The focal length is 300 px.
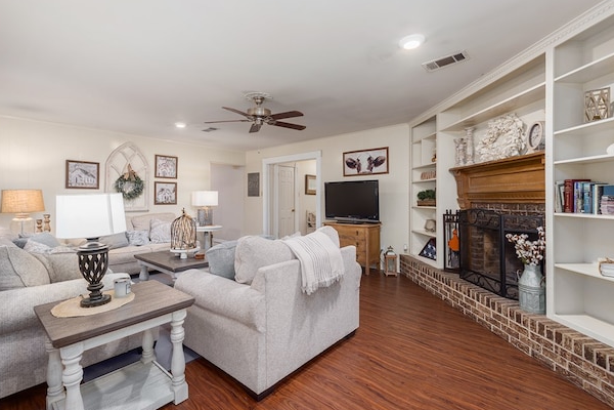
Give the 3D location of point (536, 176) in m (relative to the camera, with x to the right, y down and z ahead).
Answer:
(2.03, -0.25, 2.65)

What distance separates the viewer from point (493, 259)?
3272mm

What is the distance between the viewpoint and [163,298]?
1.80 metres

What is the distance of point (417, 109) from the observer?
159 inches

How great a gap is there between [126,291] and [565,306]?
3.10 meters

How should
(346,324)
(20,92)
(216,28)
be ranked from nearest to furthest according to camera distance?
(216,28) → (346,324) → (20,92)

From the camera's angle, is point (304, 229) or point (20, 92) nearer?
point (20, 92)

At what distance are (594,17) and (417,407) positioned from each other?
2711 mm

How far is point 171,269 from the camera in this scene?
2856 millimetres

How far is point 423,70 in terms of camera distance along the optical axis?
279cm

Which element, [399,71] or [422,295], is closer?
[399,71]

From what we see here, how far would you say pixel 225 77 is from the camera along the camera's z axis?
2.92 metres

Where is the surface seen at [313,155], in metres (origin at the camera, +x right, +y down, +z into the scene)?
(0.13, -1.02, 6.10)

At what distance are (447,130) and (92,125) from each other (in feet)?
17.4

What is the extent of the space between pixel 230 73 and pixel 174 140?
12.0 ft

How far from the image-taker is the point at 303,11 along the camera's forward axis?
1907mm

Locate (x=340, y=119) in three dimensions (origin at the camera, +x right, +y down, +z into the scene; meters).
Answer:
(0.50, -1.29, 4.52)

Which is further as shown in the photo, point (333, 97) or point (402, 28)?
point (333, 97)

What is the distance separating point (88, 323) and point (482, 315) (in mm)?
3099

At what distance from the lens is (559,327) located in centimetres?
216

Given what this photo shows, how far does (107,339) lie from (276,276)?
0.91m

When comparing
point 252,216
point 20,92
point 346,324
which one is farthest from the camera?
point 252,216

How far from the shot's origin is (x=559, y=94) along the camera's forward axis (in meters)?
2.26
